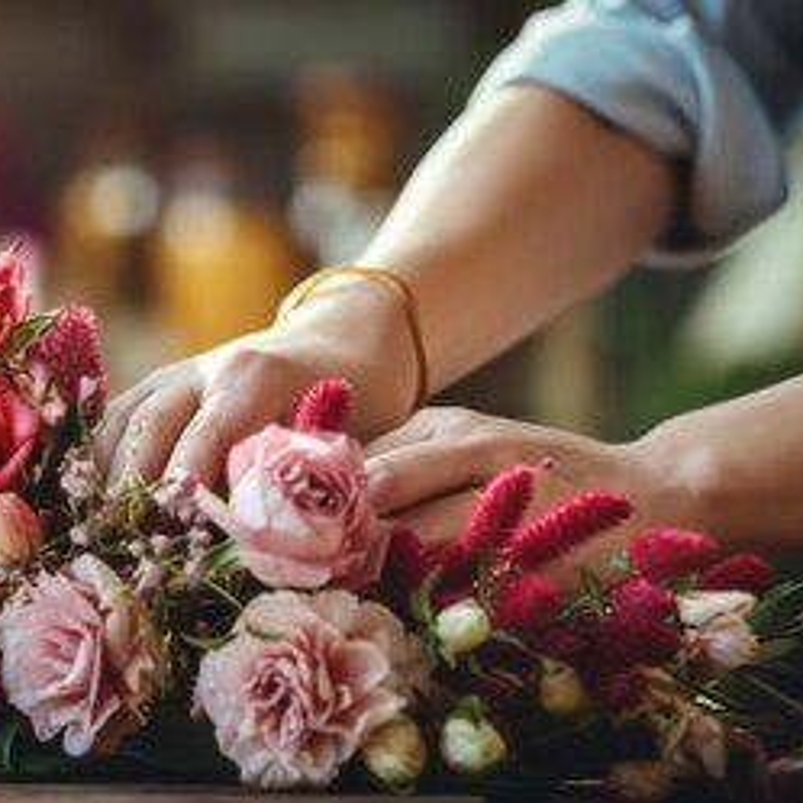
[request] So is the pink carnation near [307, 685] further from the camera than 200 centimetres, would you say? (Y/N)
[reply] N
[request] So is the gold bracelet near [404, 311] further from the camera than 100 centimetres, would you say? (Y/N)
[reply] Y
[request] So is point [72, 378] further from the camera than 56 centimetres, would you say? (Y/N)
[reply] Y
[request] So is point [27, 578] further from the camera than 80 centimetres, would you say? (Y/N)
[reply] Y
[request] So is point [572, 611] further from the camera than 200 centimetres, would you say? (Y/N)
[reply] N
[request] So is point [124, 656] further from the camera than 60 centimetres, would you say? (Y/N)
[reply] Y
